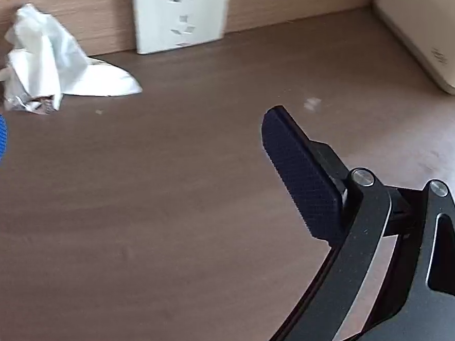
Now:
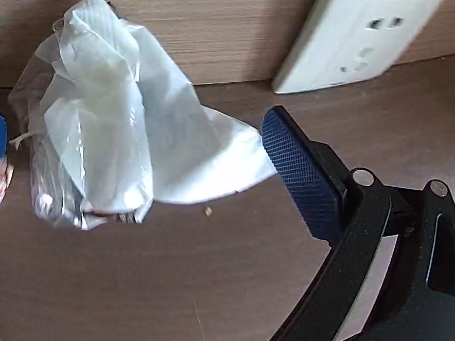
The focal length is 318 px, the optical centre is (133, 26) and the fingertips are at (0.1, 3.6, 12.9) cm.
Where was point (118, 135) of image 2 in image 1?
[41, 61]
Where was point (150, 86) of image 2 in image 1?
[54, 40]
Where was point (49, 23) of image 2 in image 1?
[10, 21]
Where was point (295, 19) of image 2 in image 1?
[129, 5]
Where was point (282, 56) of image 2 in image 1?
[133, 29]
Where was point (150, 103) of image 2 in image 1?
[55, 47]
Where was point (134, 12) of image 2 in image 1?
[48, 10]
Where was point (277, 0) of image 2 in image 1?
out of view
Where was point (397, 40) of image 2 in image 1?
[208, 9]
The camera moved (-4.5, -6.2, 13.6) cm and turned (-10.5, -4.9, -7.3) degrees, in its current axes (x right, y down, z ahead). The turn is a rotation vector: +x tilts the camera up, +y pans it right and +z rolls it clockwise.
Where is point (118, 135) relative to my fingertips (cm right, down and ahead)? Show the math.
Same point in image 1: (41, 61)
Lens distortion: small
Without the rotation = (41, 61) rotated by (10.5, 4.9, 7.3) degrees = (70, -7)
Shift in y = -7 − 135 = -142 px
Pixels from centre = -7 − 26 = -33 px
Depth = (focal length × move down − pixels from centre × move ahead) ÷ shift = (318 × (-6.2) − (-33) × 13.6) ÷ (-142) = (-1971.6 − (-448.8)) ÷ (-142) = -1522.8 ÷ (-142) = 10.7 cm
Right of the camera = (x − centre x) × depth ÷ focal length = (118 − 133) × 10.7 ÷ 318 = -0.5 cm
Down from the camera = (y − centre y) × depth ÷ focal length = (135 − 26) × 10.7 ÷ 318 = 3.7 cm
Offset = (right, down, depth) − fingertips = (-0.5, 3.7, 10.7) − (0.1, 3.6, 12.9) = (-0.6, 0.1, -2.2) cm
If I closed now, would that point be between the fingertips? yes
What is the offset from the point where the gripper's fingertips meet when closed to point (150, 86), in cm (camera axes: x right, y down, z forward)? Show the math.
Same point in image 1: (54, 40)
Lens distortion: small
Without the rotation = (54, 40) rotated by (10.5, 4.9, 7.3) degrees = (84, -27)
Shift in y = -27 − 86 = -113 px
Pixels from centre = -27 − 26 = -53 px
Depth = (focal length × move down − pixels from centre × move ahead) ÷ shift = (318 × (-6.2) − (-53) × 13.6) ÷ (-113) = (-1971.6 − (-720.8)) ÷ (-113) = -1250.8 ÷ (-113) = 11.1 cm
Right of the camera = (x − centre x) × depth ÷ focal length = (150 − 133) × 11.1 ÷ 318 = 0.6 cm
Down from the camera = (y − centre y) × depth ÷ focal length = (86 − 26) × 11.1 ÷ 318 = 2.1 cm
Offset = (right, down, depth) − fingertips = (0.6, 2.1, 11.1) − (0.1, 3.6, 12.9) = (0.5, -1.5, -1.8) cm
If I closed now, would that point be between the fingertips? no
